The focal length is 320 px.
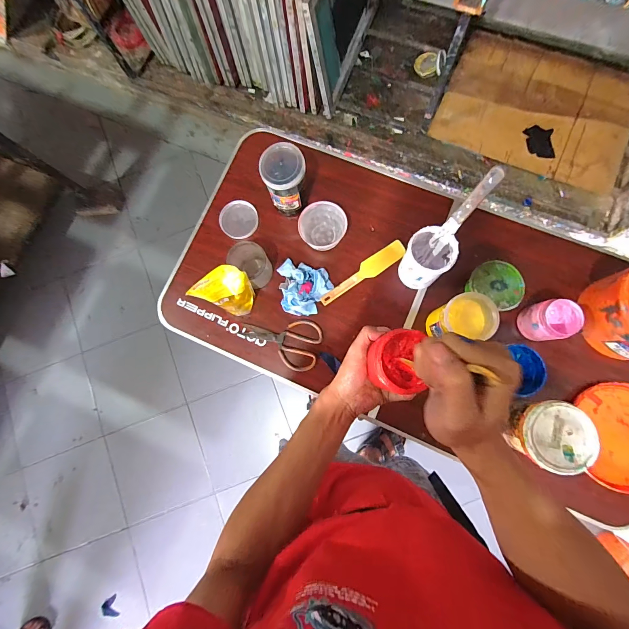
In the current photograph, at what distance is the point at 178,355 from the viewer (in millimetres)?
1499

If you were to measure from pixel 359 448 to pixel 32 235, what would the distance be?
1687 millimetres

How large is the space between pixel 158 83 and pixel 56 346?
136.8 cm

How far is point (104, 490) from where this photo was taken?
4.537 feet

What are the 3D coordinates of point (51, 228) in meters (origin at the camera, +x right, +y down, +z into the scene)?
(-1.174, -0.384, 1.418)

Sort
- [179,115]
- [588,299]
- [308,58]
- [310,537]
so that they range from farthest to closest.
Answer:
1. [179,115]
2. [308,58]
3. [588,299]
4. [310,537]

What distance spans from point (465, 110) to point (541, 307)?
1.197m

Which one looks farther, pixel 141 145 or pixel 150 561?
pixel 141 145

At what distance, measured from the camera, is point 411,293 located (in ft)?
2.551

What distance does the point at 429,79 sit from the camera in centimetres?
151.8

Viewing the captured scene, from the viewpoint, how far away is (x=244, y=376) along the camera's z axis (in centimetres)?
141.8

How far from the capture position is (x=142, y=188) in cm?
162.0

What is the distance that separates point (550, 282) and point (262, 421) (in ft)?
3.846

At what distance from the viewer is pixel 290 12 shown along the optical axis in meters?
1.086

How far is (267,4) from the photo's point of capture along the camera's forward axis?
108.5 cm

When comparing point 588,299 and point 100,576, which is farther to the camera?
point 100,576

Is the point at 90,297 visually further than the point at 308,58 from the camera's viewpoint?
Yes

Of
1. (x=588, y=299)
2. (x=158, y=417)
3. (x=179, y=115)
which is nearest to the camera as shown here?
(x=588, y=299)

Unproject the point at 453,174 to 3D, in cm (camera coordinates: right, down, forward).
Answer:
(61.9, -62.4, 140.9)

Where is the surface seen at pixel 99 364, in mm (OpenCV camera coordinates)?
(-1024, 238, 1511)

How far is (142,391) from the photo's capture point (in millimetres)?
1486

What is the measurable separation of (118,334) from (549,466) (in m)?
1.687

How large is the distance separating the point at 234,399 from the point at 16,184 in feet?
4.087
